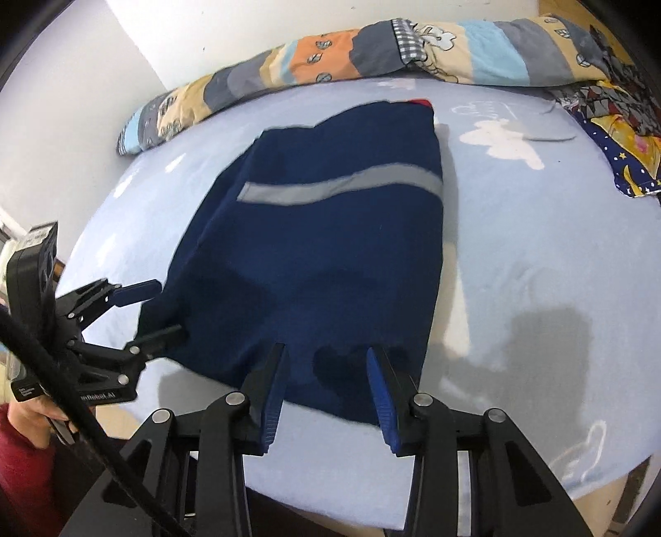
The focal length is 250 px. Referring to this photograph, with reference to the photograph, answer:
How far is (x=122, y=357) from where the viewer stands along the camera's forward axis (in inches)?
4.92

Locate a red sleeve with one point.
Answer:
[20, 466]

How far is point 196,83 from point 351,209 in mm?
864

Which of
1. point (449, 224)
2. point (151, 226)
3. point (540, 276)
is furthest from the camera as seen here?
point (151, 226)

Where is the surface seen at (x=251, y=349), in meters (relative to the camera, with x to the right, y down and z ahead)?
(-0.054, 0.047, 0.174)

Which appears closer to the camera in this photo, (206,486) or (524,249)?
(206,486)

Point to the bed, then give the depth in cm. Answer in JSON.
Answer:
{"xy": [537, 289], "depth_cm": 16.7}

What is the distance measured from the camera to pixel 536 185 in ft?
0.686

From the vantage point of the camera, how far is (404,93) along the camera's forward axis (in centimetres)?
39.2

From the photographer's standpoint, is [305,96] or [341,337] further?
[305,96]

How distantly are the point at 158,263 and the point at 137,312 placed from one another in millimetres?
85

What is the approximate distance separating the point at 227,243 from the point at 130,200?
2.022 ft

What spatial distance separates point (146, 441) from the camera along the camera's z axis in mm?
50

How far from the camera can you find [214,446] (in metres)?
0.052

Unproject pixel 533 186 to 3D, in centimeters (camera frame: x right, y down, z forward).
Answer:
(24.4, -11.6, 21.0)

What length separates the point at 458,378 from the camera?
0.534 feet

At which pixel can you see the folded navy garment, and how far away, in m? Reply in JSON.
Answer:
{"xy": [322, 247], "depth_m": 0.192}

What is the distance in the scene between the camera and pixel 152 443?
1.94 inches

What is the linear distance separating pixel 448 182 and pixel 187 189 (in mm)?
451

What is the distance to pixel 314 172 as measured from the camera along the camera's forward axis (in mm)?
240
